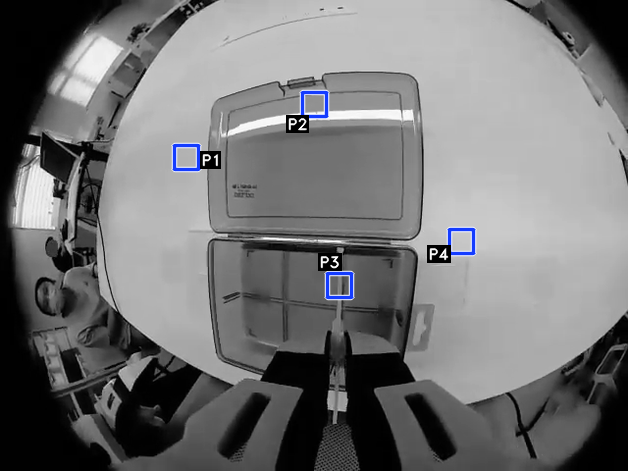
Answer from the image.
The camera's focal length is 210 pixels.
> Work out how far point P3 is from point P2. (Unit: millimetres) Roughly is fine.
148 mm
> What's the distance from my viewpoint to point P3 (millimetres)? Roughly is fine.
179 mm
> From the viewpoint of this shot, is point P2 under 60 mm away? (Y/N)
N
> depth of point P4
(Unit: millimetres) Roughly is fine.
163 mm
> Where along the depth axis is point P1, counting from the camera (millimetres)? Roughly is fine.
222 mm
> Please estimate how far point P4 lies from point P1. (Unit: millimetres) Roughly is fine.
347 mm
